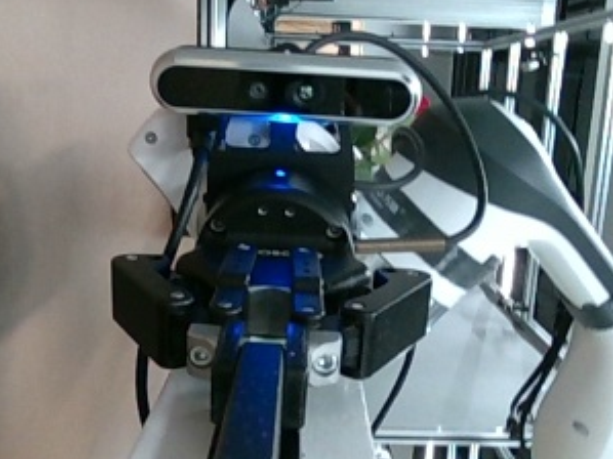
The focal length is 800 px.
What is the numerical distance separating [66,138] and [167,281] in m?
0.321

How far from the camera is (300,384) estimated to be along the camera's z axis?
23.4 centimetres

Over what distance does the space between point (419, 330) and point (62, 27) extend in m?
0.387

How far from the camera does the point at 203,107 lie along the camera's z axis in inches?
13.18

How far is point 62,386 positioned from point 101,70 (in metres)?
0.283

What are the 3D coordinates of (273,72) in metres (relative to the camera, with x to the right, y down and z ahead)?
(-0.014, -0.064, 0.333)

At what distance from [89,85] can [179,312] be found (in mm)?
426

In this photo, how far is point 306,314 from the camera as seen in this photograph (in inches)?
10.60

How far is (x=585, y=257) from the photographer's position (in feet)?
1.811

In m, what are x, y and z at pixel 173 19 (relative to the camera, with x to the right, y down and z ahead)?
(-0.185, -0.288, 1.121)

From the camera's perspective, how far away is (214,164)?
34.5 centimetres

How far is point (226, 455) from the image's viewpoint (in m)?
0.164

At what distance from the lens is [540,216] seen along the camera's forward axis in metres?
0.544

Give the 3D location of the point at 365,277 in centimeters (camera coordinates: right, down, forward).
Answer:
(2.4, 2.0, 32.1)

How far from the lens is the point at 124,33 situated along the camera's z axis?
2.616 ft

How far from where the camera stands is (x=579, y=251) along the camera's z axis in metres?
0.550
